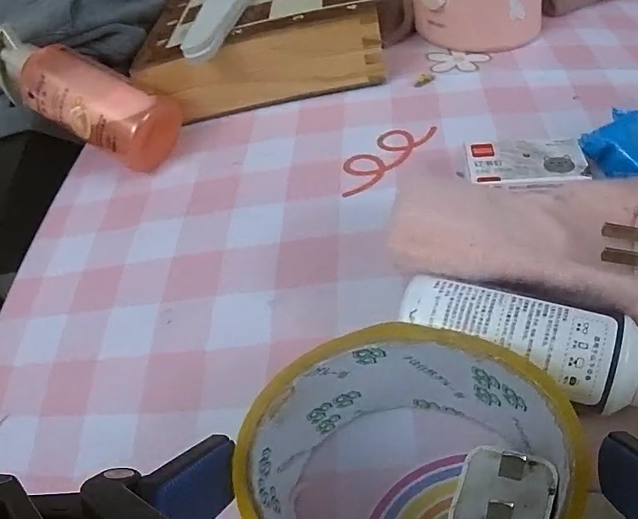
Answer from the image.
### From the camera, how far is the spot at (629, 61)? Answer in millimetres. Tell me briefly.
About 301 millimeters from the camera.

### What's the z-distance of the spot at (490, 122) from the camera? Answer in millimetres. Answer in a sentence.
That's 278 millimeters.

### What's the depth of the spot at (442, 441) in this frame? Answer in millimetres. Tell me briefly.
Roughly 172 millimeters from the viewpoint.

